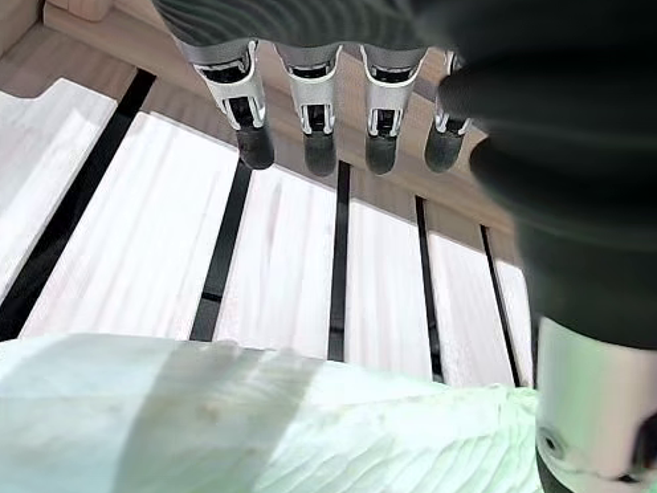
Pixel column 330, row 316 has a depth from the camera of 29.3 cm.
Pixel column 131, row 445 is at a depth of 14.6 cm.
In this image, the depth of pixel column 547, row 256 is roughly 6.3 cm.
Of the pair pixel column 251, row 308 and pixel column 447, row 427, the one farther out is pixel column 251, row 308.
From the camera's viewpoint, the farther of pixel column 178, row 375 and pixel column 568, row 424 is pixel column 178, row 375.
